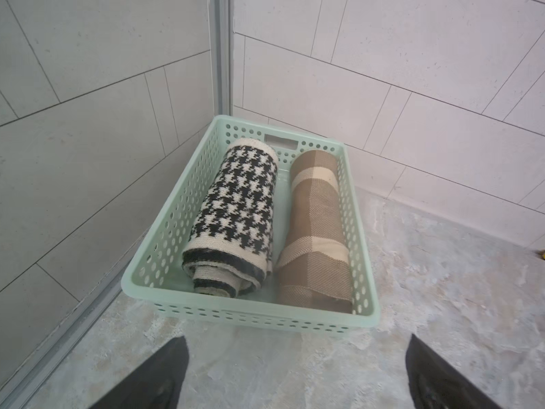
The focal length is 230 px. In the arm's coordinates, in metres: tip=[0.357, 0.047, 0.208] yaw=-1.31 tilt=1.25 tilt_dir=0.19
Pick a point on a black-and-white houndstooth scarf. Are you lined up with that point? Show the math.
Black-and-white houndstooth scarf: pixel (238, 202)
Where the gripper would land if it went straight down: (258, 407)
Offset right in the image ≈ -0.058 m
Offset up in the image ≈ 0.199 m
Image right, in the arm's axes = (cos(yaw), sin(yaw)) = (cos(-1.31), sin(-1.31)) = (0.258, -0.966)
Image up, in the arm's axes = (-sin(yaw), cos(yaw)) = (0.966, 0.258)
Move = offset right × image right + offset up × image up = -0.058 × (0.258, -0.966) + 0.199 × (0.966, 0.258) = (0.177, 0.107) m
New position = tip + move = (0.357, 0.047) + (0.177, 0.107) = (0.534, 0.154) m
Distance to move = √(0.177² + 0.107²) = 0.207 m
Lined up (within 0.02 m)? 0.207 ≥ 0.02, so no
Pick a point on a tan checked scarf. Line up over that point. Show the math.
Tan checked scarf: pixel (315, 227)
Where the gripper would land if it went straight down: (258, 407)
Offset right in the image ≈ 0.050 m
Offset up in the image ≈ 0.177 m
Image right, in the arm's axes = (cos(yaw), sin(yaw)) = (cos(-1.31), sin(-1.31)) = (0.258, -0.966)
Image up, in the arm's axes = (-sin(yaw), cos(yaw)) = (0.966, 0.258)
Move = offset right × image right + offset up × image up = 0.050 × (0.258, -0.966) + 0.177 × (0.966, 0.258) = (0.184, -0.003) m
New position = tip + move = (0.357, 0.047) + (0.184, -0.003) = (0.541, 0.044) m
Distance to move = √(0.184² + (-0.003)²) = 0.184 m
Lined up to begin with (within 0.02 m)? 0.184 ≥ 0.02, so no
